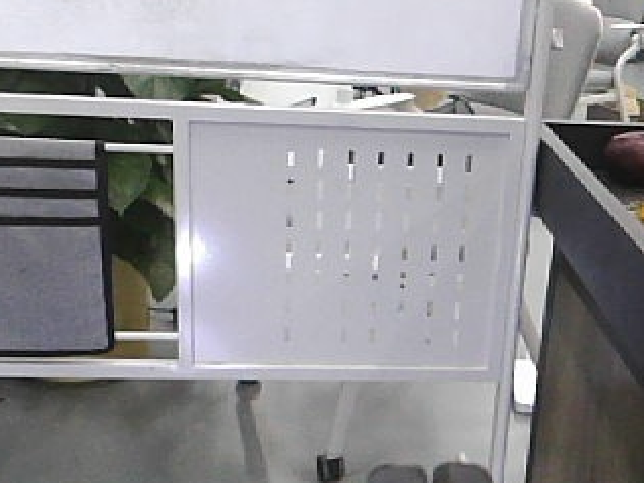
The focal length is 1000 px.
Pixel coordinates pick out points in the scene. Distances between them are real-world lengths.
Q1. Measure the point at (462, 143) to the point at (364, 303), straight line. Round it.
A1. Roughly 0.3 meters.

Q2. distance camera the point at (364, 303)
Round it.
A2. Roughly 1.4 meters.

Q3. The point at (632, 189) and the point at (405, 455): which of them is farther from the lens?
A3. The point at (405, 455).

Q4. Guess how far the point at (133, 396) is from the lens. Round it.
A4. Roughly 2.2 meters.

Q5. The point at (55, 317) is how far from the camera? Round it.
A5. Roughly 1.4 meters.

Q6. is the point at (462, 143) further away than 0.6 meters from cam
Return a boolean.
A6. True

Q7. What's the depth of the point at (47, 92) in this frame? Round it.
A7. Roughly 1.4 meters.

Q8. How long would a straight line from the point at (632, 189) to the point at (405, 455) be? Round it.
A8. Roughly 0.9 meters.

